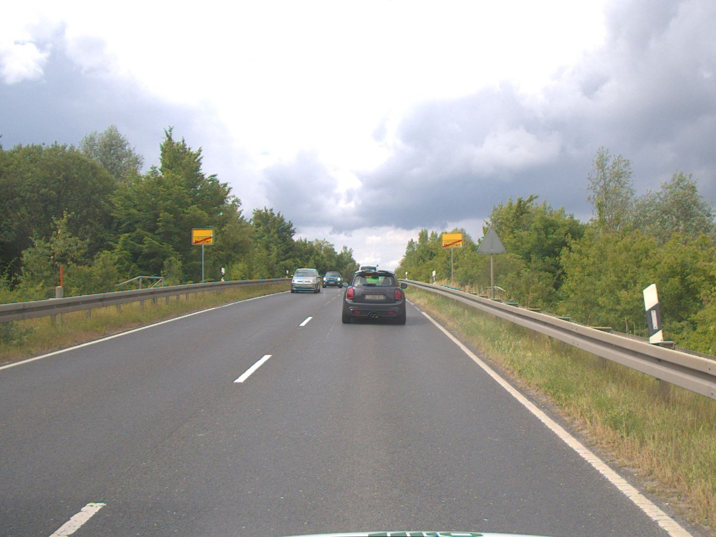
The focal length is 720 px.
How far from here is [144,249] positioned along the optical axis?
37539mm

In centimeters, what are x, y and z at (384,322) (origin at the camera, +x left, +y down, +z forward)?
(-72, 141, 1962)

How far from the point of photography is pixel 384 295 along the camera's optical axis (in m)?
19.0

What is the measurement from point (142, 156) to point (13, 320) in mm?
43618

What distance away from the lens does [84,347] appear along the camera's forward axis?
527 inches

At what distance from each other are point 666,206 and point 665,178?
1654mm

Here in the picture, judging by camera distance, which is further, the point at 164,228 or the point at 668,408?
the point at 164,228

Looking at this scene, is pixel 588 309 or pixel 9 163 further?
pixel 9 163

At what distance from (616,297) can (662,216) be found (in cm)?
1942

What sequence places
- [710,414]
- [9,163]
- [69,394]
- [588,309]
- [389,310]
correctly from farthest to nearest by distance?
1. [9,163]
2. [389,310]
3. [588,309]
4. [69,394]
5. [710,414]

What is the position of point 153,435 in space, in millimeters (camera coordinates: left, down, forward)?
(1835, 1428, 6578)

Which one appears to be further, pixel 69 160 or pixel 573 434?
pixel 69 160

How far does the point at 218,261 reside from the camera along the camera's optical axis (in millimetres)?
45609

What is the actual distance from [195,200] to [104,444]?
34.7 metres

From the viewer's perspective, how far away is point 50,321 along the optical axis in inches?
609

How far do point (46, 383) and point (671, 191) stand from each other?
28.1m

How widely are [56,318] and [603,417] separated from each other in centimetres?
1228

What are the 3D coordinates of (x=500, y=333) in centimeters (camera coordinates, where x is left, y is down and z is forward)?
(-291, 126, 1463)

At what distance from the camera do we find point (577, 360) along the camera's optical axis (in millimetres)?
10279

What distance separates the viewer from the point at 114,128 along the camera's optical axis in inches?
2134

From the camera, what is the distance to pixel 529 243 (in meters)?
34.8

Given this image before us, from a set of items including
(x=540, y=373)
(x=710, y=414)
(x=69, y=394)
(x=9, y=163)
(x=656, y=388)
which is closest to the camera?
(x=710, y=414)

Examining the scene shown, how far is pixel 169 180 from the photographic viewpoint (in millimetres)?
38582
